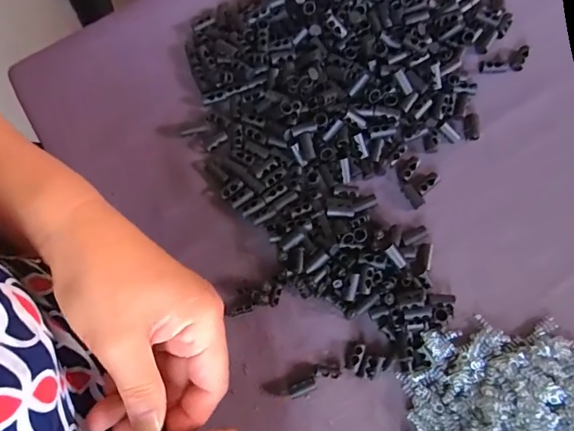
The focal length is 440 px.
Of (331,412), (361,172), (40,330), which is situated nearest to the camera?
(40,330)

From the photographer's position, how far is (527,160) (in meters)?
0.319

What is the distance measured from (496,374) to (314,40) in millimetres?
257

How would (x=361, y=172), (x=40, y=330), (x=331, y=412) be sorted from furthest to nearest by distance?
(x=361, y=172) → (x=331, y=412) → (x=40, y=330)

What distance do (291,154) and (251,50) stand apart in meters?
0.085

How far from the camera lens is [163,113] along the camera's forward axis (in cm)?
32.8

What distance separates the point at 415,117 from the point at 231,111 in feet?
0.434

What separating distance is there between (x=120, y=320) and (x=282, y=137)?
6.44 inches

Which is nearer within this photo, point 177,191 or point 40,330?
point 40,330

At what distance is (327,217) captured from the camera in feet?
0.972

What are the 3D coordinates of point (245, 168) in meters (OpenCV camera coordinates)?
(-0.029, -0.033, 0.311)

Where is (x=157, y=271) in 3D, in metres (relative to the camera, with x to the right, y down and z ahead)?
(-0.064, 0.028, 0.217)

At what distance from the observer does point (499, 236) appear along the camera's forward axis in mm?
304

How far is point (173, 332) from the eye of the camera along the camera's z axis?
220mm

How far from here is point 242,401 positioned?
0.280 m

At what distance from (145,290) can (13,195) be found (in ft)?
0.280

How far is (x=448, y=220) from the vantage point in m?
0.305

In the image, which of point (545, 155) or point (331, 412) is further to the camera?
point (545, 155)

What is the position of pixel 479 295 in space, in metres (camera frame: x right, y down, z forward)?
(0.129, 0.053, 0.294)

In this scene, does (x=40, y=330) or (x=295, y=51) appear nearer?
(x=40, y=330)

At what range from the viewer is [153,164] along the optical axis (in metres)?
0.318

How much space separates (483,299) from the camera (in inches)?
11.55

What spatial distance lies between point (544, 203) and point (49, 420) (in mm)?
326
